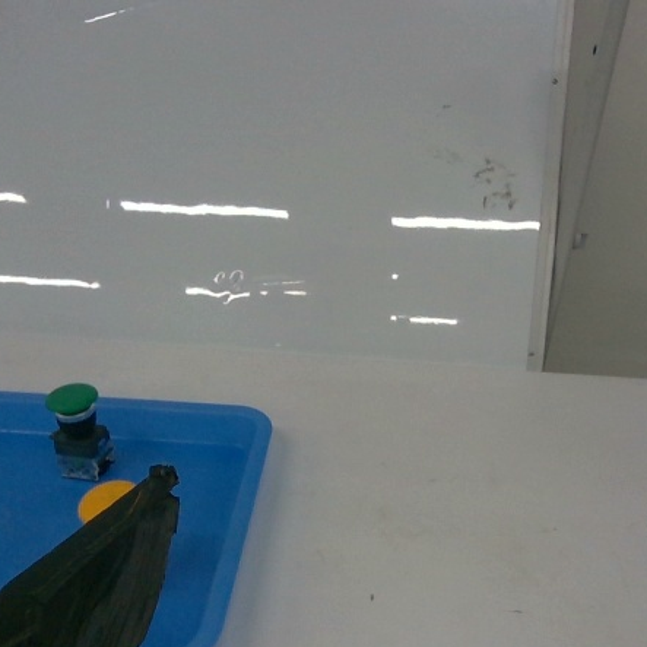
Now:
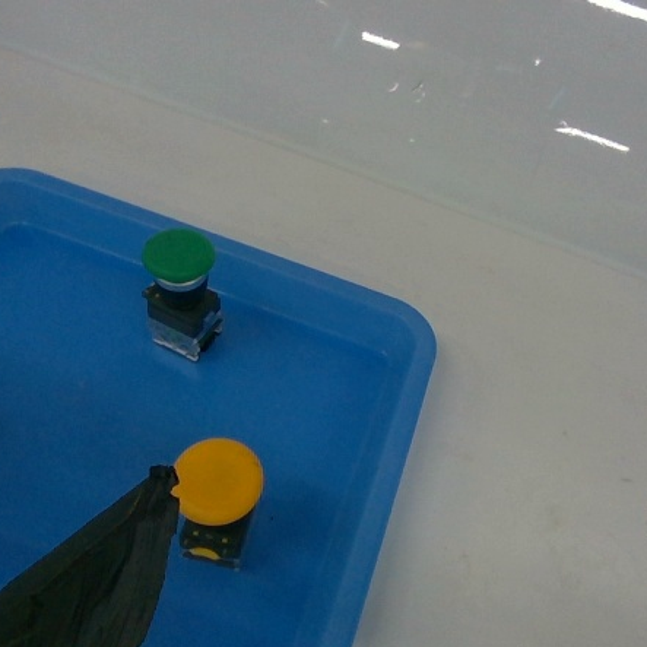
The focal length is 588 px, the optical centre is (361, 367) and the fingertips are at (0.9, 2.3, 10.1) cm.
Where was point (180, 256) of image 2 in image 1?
[73, 396]
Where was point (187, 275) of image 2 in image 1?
[80, 407]
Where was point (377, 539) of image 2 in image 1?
[240, 544]
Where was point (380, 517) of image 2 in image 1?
[240, 532]
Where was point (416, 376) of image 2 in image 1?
[258, 445]
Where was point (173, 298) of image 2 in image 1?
[72, 430]
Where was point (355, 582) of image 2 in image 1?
[227, 571]
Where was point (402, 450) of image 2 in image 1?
[252, 492]
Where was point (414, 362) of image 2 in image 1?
[255, 438]
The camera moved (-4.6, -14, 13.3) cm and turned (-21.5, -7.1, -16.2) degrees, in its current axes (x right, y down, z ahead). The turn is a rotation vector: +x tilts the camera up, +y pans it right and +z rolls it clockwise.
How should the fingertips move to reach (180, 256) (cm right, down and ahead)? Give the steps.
Match in image 1: (73, 396)
Lens distortion: small
Corrected for the turn = (73, 396) rotated by (21.5, 7.1, 16.2) degrees = (175, 99)
Disparity in y = 99 - 256 = -157 px
Pixels from centre = 99 - 367 = -268 px
Depth = (focal length · move down - pixels from centre · move ahead) / disparity = (588 · (-14) - (-268) · 13.3) / (-157) = (-8232 - (-3564.4)) / (-157) = -4667.6 / (-157) = 29.7 cm
Right of the camera = (x - centre x) · depth / focal length = (180 - 361) · 29.7 / 588 = -9.1 cm
Down from the camera = (y - centre y) · depth / focal length = (256 - 367) · 29.7 / 588 = -5.6 cm
Offset = (right, down, depth) - fingertips = (-9.1, -5.6, 29.7) - (0.9, 2.3, 10.1) = (-10.0, -7.9, 19.6) cm
Between the fingers? no
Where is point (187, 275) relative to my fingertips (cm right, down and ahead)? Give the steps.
Match in image 1: (80, 407)
Lens distortion: small
Corrected for the turn = (80, 407) rotated by (21.5, 7.1, 16.2) degrees = (180, 113)
Disparity in y = 113 - 275 = -162 px
Pixels from centre = 113 - 367 = -254 px
Depth = (focal length · move down - pixels from centre · move ahead) / disparity = (588 · (-14) - (-254) · 13.3) / (-162) = (-8232 - (-3378.2)) / (-162) = -4853.8 / (-162) = 30.0 cm
Right of the camera = (x - centre x) · depth / focal length = (187 - 361) · 30.0 / 588 = -8.9 cm
Down from the camera = (y - centre y) · depth / focal length = (275 - 367) · 30.0 / 588 = -4.7 cm
Offset = (right, down, depth) - fingertips = (-8.9, -4.7, 30.0) - (0.9, 2.3, 10.1) = (-9.8, -7.0, 19.9) cm
Between the fingers? no
